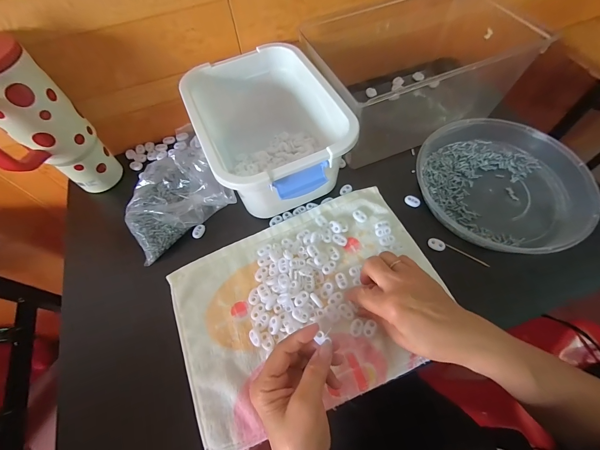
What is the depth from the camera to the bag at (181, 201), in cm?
40.8
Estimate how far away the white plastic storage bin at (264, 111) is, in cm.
42.5
